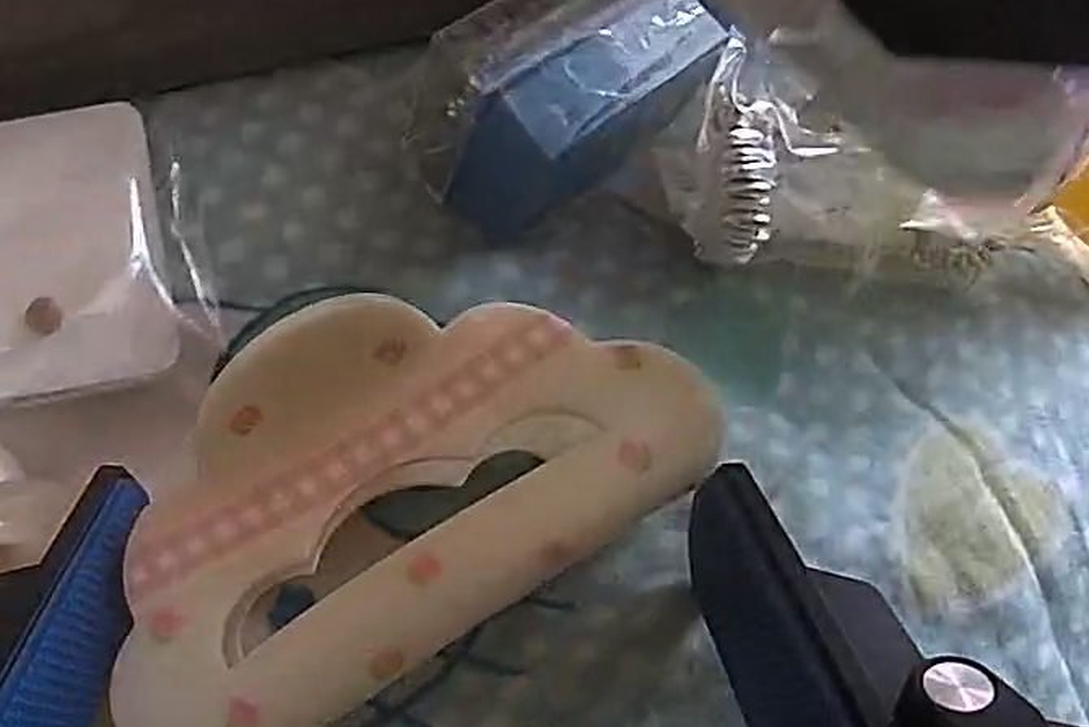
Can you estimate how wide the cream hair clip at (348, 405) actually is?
about 3.9 cm
